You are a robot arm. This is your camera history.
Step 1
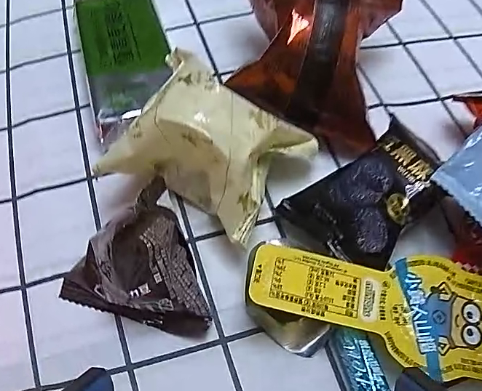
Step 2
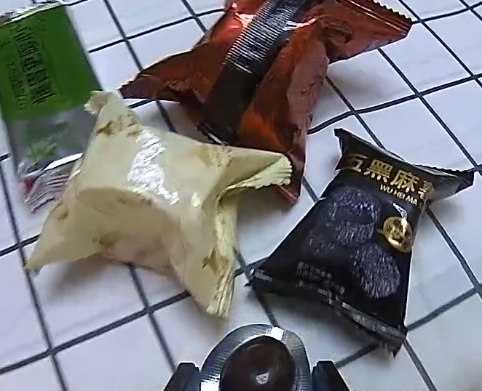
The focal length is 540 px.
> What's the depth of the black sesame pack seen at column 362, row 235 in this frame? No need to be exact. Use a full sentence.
Looking through the camera, the black sesame pack seen at column 362, row 235 is about 18 centimetres away.
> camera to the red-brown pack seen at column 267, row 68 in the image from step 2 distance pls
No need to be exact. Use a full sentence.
The estimated depth of the red-brown pack seen at column 267, row 68 in the image from step 2 from the camera is 20 centimetres.
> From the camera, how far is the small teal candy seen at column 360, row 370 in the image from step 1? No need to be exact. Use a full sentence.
In camera coordinates, the small teal candy seen at column 360, row 370 in the image from step 1 has a depth of 19 centimetres.
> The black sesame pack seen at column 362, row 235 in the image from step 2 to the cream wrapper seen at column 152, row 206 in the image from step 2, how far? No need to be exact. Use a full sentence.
Measured in 3D, the distance from the black sesame pack seen at column 362, row 235 in the image from step 2 to the cream wrapper seen at column 152, row 206 in the image from step 2 is 7 centimetres.
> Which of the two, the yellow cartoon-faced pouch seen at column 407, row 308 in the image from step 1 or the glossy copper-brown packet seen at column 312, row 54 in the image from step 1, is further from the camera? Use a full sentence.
Ranking the yellow cartoon-faced pouch seen at column 407, row 308 in the image from step 1 and the glossy copper-brown packet seen at column 312, row 54 in the image from step 1 by depth, the farther comes out as the glossy copper-brown packet.
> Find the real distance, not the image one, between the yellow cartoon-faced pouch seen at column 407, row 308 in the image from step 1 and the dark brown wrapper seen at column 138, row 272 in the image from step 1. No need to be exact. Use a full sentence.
The Euclidean distance from the yellow cartoon-faced pouch seen at column 407, row 308 in the image from step 1 to the dark brown wrapper seen at column 138, row 272 in the image from step 1 measures 10 centimetres.
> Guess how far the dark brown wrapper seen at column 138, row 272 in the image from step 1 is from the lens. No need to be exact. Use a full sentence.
The dark brown wrapper seen at column 138, row 272 in the image from step 1 appears at a camera distance of 19 centimetres.
